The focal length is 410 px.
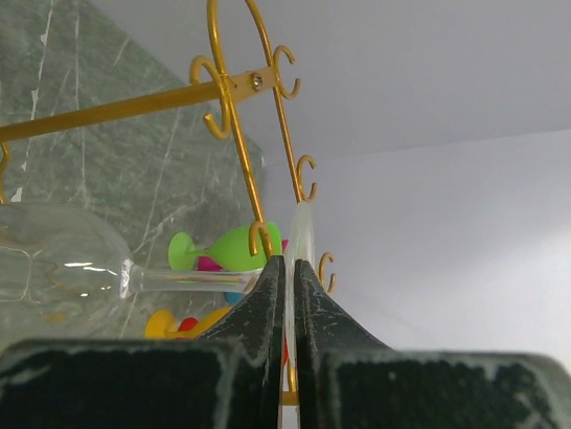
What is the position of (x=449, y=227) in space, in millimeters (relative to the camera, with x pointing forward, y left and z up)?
(879, -356, -28)

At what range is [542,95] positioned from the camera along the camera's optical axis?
0.721 m

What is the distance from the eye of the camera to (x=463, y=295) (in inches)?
33.02

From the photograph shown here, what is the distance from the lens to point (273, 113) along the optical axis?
84.6cm

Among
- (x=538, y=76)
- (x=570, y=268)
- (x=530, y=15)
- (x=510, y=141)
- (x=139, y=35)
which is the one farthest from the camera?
(x=510, y=141)

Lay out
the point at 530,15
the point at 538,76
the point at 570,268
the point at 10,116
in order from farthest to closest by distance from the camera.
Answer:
the point at 570,268 → the point at 538,76 → the point at 530,15 → the point at 10,116

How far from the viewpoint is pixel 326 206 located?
994mm

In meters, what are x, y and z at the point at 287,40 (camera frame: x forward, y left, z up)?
(0.610, -0.003, 0.260)

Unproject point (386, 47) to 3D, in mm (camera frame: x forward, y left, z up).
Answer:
(615, -153, 253)

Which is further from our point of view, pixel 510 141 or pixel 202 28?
pixel 510 141

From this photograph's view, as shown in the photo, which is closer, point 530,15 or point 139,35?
point 530,15

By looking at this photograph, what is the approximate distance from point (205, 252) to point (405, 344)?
47.8 centimetres

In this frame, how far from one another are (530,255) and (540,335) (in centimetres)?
15.5

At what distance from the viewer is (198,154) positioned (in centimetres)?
76.9

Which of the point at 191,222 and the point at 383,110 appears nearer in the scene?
the point at 191,222

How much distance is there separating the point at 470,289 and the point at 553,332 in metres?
0.167

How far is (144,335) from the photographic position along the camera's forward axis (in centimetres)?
59.3

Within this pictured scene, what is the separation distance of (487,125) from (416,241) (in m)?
0.285

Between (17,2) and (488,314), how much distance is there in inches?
35.68

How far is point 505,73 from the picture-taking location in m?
0.664

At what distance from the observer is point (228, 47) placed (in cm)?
63.6

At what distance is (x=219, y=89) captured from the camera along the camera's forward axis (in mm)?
184

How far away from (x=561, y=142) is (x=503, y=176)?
0.131 metres
